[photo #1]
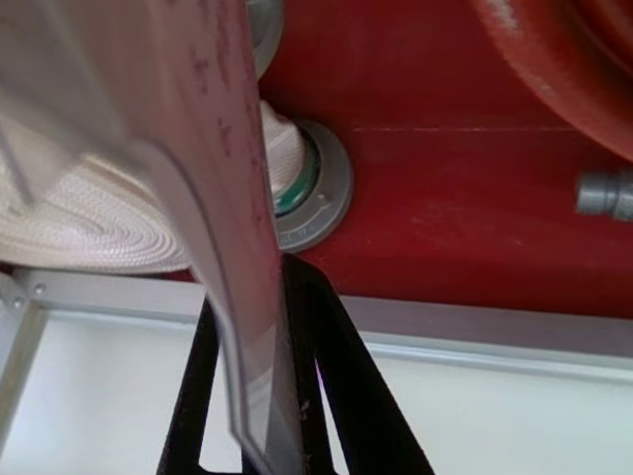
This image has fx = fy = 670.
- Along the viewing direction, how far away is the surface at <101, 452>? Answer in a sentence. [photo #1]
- By my estimate, the surface at <101, 452> is 501 millimeters from the camera.
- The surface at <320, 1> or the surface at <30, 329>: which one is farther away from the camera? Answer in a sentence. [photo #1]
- In terms of distance to the camera, between the surface at <320, 1> and the surface at <30, 329> the larger belongs to the surface at <30, 329>.
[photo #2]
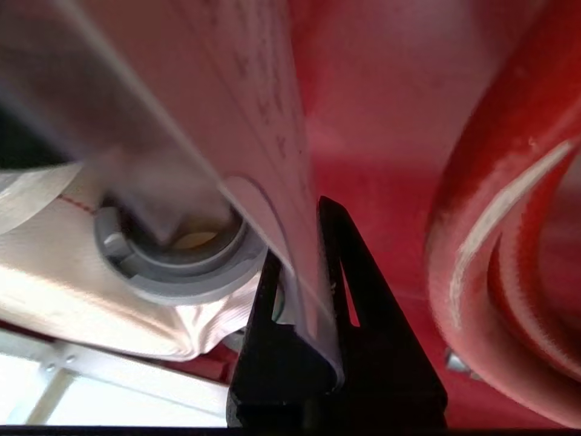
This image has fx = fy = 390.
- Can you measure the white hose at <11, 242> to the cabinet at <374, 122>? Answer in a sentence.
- Measured point to point, the white hose at <11, 242> and the cabinet at <374, 122> are 202 millimeters apart.
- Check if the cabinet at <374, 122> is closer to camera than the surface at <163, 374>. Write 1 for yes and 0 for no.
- 1
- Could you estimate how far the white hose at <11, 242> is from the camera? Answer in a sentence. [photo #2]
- The photo places the white hose at <11, 242> at a depth of 208 millimeters.
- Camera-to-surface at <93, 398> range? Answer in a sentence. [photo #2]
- The distance between the lens and the surface at <93, 398> is 413 millimeters.
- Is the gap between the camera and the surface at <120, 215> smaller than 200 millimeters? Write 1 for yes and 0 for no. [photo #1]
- 0
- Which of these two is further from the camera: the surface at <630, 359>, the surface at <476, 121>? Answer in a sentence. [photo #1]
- Out of the surface at <630, 359> and the surface at <476, 121>, the one further from the camera is the surface at <476, 121>.
